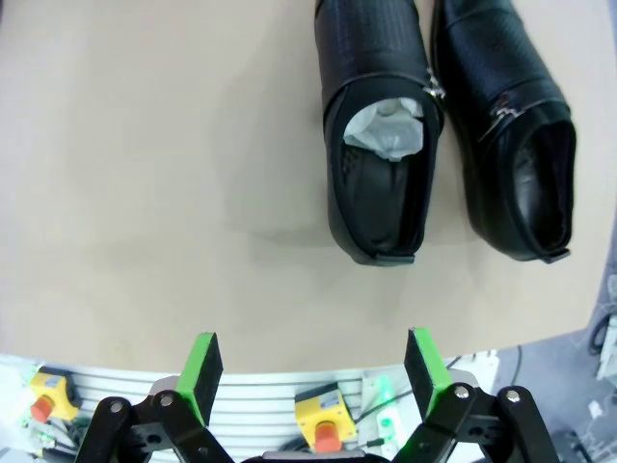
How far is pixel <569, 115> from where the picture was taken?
about 19.2 cm
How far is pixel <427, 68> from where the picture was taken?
about 20.5 cm
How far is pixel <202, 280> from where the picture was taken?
about 31.2 cm
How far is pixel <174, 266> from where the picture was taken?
about 30.7 cm
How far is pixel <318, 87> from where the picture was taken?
about 27.2 cm
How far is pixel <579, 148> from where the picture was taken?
about 29.5 cm
